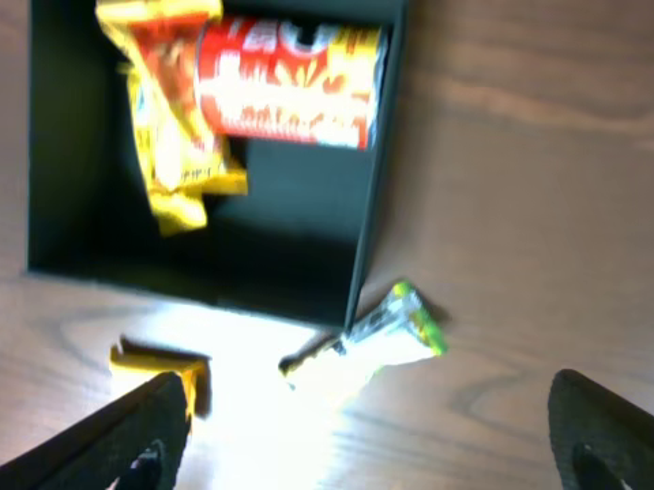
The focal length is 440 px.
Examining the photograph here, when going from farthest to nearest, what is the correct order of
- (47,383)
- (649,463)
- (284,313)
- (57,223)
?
(47,383), (57,223), (284,313), (649,463)

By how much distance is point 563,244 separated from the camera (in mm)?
300

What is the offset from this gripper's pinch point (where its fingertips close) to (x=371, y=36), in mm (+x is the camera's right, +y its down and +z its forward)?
(17, -148, 143)

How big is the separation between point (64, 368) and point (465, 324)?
1.074ft

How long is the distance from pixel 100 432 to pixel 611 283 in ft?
1.090

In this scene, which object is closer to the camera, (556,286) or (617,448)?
(617,448)

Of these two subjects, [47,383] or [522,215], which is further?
[47,383]

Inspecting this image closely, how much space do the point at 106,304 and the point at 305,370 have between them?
0.547ft

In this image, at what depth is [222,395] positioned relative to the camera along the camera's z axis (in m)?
0.365

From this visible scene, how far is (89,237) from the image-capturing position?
314mm

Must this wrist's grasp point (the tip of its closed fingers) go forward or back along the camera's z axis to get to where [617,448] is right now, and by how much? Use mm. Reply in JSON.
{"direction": "back", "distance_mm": 28}

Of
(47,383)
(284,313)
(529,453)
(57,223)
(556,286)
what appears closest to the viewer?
(284,313)

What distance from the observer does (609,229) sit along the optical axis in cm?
29.3

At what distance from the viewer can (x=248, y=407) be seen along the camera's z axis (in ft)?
1.194

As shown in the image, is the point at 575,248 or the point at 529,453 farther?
the point at 529,453

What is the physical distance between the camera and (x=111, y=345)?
1.214 ft

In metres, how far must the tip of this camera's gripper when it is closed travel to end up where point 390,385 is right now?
0.262

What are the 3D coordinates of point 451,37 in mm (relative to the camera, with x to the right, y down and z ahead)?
(83, -137, 284)

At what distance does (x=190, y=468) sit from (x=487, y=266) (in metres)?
0.300

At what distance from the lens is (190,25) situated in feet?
0.824

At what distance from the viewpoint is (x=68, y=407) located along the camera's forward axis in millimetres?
389

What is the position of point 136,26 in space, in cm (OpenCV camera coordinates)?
(-10.3, -11.9, 24.8)

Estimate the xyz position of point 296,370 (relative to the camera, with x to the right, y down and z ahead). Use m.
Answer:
(-0.023, 0.097, 0.345)

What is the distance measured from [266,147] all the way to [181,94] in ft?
0.237

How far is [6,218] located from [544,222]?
0.405 metres

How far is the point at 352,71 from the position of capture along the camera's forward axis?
233mm

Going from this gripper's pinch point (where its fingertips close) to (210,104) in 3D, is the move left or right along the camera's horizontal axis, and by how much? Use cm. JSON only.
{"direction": "left", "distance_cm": 7.1}
